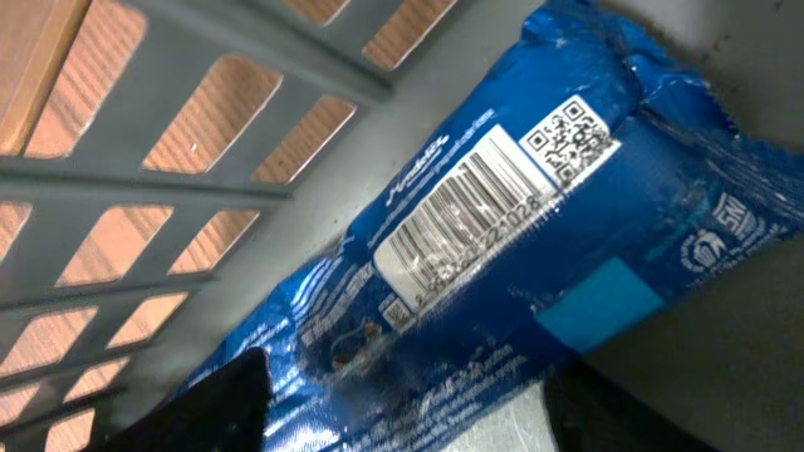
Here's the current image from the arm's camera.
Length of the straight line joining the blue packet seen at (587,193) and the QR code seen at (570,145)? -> Roughly 8 millimeters in a straight line.
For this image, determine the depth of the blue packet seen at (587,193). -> Somewhere near 66 millimeters.
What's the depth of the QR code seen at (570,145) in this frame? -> Looks like 67 millimeters.
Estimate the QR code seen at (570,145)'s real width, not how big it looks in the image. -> Best guess: 12 millimeters.
